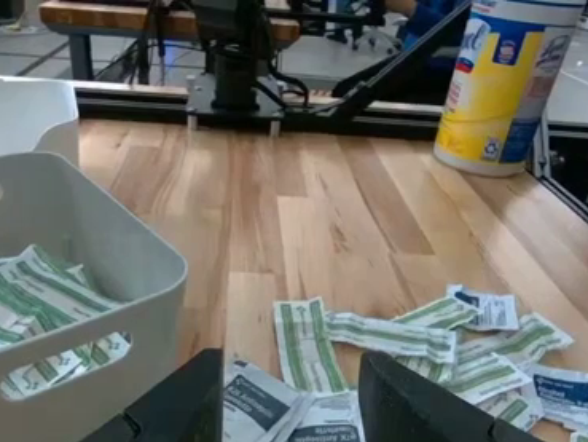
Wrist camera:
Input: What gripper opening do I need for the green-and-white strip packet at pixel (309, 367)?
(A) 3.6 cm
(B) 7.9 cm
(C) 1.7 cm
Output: A
